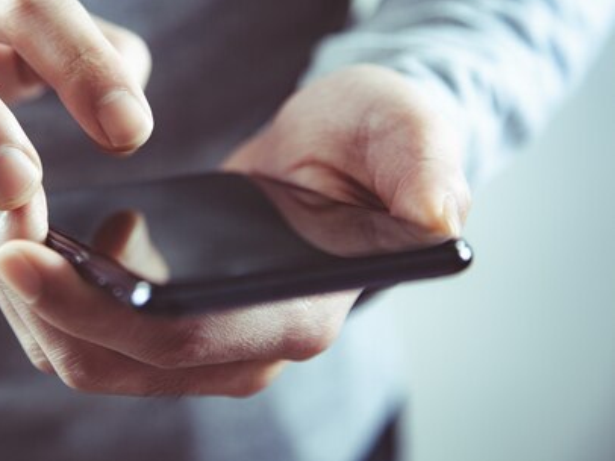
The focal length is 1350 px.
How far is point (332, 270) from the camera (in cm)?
35.4
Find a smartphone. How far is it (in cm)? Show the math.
Pixel: (237, 243)
Opposite edges: (49, 234), (470, 252)
Span in pixels = sqrt((470 - 49)^2 + (252 - 234)^2) = 421 px
Physical span: about 12.2 cm
Distance = focal length * physical span / span in pixels = 1350 * 12.2 / 421 = 39.1 cm
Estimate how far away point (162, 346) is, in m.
0.369
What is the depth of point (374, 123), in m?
0.437
